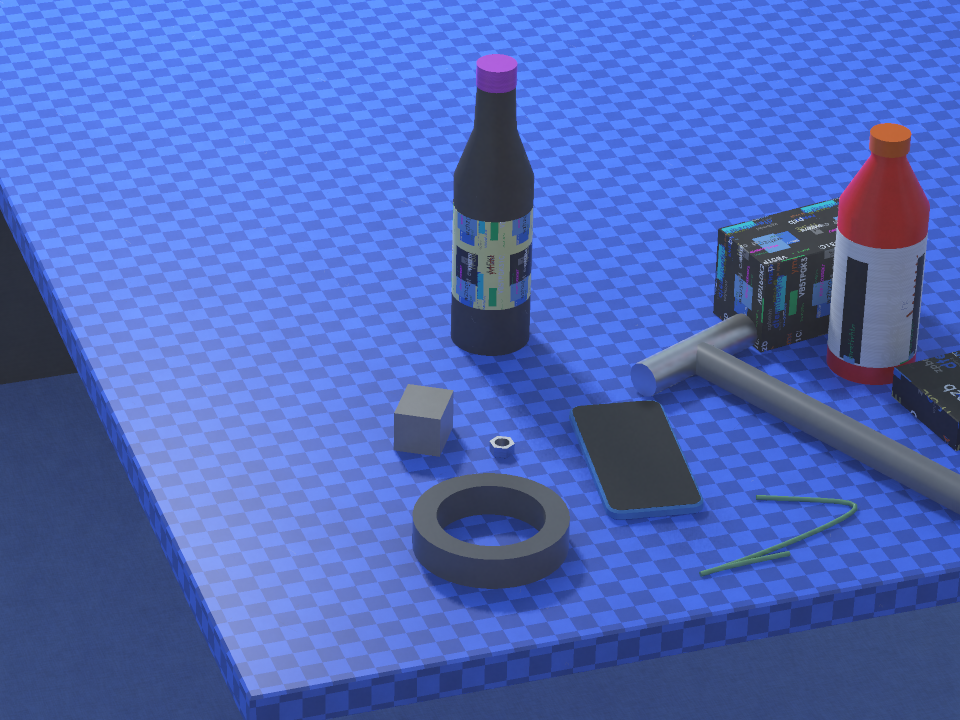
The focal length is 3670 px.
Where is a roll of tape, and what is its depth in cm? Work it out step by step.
Location: (490, 559)
Edges: (412, 531), (569, 531)
Span in pixels = 569 − 412 = 157 px
Physical span ≈ 10.8 cm
Distance from the camera = focal length × physical span ÷ span in pixels = 3670 × 10.8 ÷ 157 = 252.5 cm
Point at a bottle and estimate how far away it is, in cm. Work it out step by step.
Location: (878, 264)
Edges: (868, 384), (891, 123)
Span in pixels = √((891 − 868)² + (384 − 123)²) = 262 px
Physical span ≈ 20.2 cm
Distance from the camera = focal length × physical span ÷ span in pixels = 3670 × 20.2 ÷ 262 = 283.0 cm
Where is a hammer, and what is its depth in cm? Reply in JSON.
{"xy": [790, 406], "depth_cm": 267.5}
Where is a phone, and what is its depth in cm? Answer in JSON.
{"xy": [635, 460], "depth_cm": 263.1}
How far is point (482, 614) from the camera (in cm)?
247.5
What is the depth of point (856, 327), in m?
2.723
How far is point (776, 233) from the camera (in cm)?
278.5
